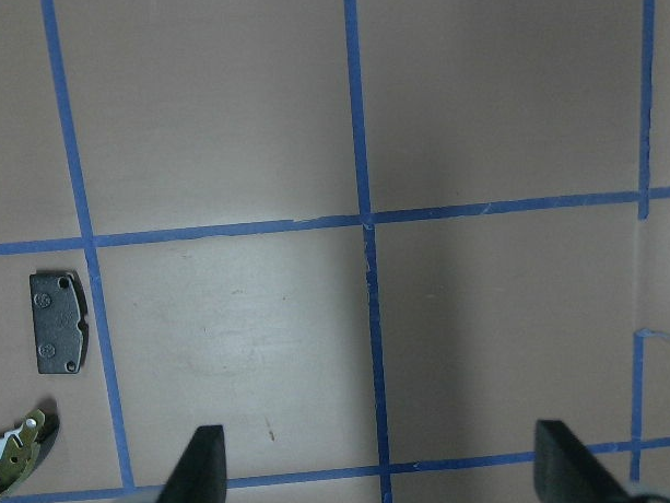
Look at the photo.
When you look at this photo, can you tell me which of the two, pixel (621,419) or pixel (630,45), is positioned farther away from the camera that took it?
pixel (621,419)
What's the depth to pixel (318,369) (centimetres)? Digits only.
47.1
Which object lies further away from the lens, pixel (298,442) or pixel (108,83)?
pixel (298,442)
Distance of pixel (23,140) from camera < 100 cm? Return a boolean.
True
Tell me the distance from the camera to pixel (366,271). Measure in centimetres. Digits only.
45.3
How far would I have to move to get from pixel (318,369) to pixel (621,419) in a straight line (centimetres)? Digits only.
29.5
In the actual world, pixel (366,271) is how far from pixel (298,442) (centimetres)? Digits only.
17.7
